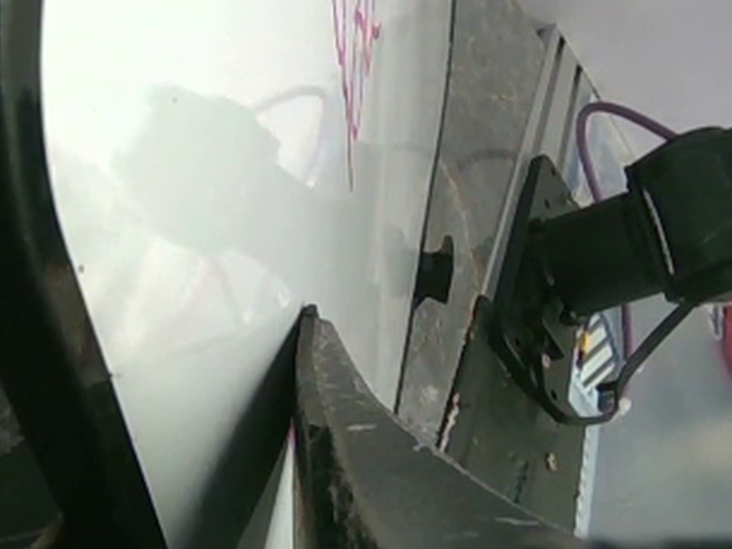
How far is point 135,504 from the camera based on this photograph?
83mm

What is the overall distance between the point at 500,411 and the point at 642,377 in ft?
0.772

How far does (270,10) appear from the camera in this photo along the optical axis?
0.122 metres

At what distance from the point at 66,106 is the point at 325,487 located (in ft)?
0.151

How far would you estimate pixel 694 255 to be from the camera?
513mm

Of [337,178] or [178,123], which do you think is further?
[337,178]

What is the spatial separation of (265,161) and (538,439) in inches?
16.57

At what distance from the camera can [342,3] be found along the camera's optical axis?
167 mm

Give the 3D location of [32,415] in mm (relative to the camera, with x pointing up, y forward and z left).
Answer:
(-11, 73, 26)

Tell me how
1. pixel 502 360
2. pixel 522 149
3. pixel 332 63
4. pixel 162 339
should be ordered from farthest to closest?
1. pixel 522 149
2. pixel 502 360
3. pixel 332 63
4. pixel 162 339

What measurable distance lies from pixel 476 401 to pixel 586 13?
0.451 meters

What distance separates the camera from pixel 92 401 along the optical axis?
74 mm

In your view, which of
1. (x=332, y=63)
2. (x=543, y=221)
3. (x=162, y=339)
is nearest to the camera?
(x=162, y=339)

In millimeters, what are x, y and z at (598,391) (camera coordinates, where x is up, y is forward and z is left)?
(-72, 610, -141)

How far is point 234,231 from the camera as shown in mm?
114

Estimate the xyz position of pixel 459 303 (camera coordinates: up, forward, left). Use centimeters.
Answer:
(-1.5, 50.9, -4.8)

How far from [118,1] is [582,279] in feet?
1.715

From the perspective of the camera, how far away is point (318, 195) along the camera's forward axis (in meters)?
0.160

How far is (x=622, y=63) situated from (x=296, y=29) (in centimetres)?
75.1

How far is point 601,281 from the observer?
574 millimetres

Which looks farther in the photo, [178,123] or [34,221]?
[178,123]

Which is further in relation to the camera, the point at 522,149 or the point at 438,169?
the point at 522,149

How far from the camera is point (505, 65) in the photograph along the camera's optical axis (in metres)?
0.691
